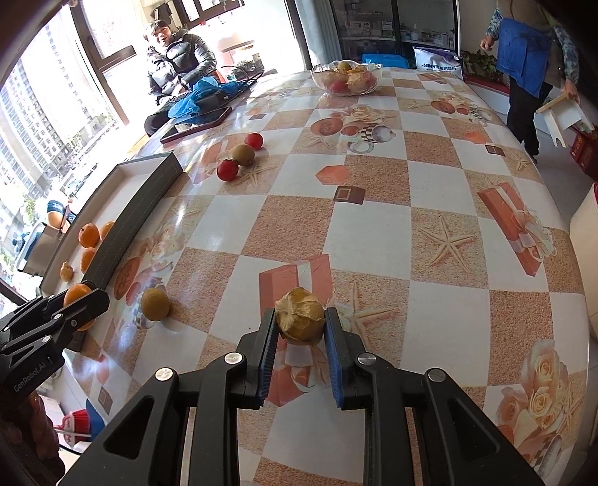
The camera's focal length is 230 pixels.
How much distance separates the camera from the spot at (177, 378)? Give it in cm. 6.1 centimeters.
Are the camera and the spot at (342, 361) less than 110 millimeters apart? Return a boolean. True
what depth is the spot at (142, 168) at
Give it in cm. 30.5 centimeters.
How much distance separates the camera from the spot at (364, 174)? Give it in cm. 19.8 centimeters.
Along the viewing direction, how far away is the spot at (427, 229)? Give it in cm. 15.5 centimeters.
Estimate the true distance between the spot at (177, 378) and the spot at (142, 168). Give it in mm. 384 millimeters.
